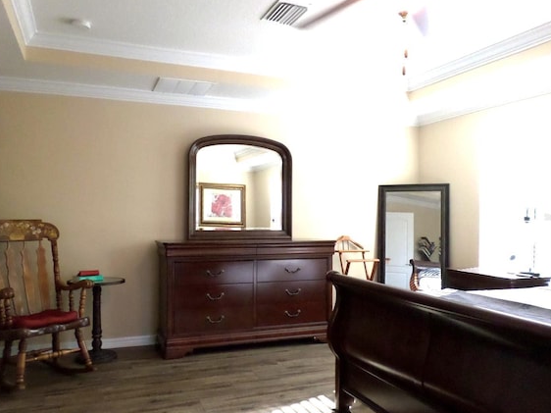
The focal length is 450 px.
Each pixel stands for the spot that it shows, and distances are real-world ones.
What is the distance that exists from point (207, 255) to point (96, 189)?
1.20 metres

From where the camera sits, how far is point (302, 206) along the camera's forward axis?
4.92 m

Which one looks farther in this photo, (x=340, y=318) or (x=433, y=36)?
(x=433, y=36)

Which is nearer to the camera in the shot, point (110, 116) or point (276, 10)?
point (276, 10)

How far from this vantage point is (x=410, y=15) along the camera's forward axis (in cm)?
259

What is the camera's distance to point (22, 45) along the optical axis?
329 centimetres

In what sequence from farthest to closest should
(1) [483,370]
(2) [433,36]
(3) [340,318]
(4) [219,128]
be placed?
(4) [219,128], (2) [433,36], (3) [340,318], (1) [483,370]

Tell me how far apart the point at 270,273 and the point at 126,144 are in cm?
180

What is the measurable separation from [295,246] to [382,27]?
2.02 metres

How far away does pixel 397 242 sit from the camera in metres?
5.19

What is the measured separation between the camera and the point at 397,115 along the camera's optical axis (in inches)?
207

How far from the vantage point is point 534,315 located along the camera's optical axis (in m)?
2.18

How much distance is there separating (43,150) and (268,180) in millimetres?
2114

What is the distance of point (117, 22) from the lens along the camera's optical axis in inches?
130

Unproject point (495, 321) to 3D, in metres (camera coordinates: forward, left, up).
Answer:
(1.66, -0.80, -0.42)

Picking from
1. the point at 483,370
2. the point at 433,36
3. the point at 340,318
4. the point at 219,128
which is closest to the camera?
the point at 483,370

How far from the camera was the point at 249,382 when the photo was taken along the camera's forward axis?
334cm

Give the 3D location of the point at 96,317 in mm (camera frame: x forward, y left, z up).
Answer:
(3863, 1539, -953)

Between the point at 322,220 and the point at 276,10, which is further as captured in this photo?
the point at 322,220

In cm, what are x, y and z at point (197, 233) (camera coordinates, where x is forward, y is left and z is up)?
(436, 75, -27)

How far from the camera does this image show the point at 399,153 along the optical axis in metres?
5.44

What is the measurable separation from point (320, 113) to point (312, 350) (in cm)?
250

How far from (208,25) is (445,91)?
8.17ft
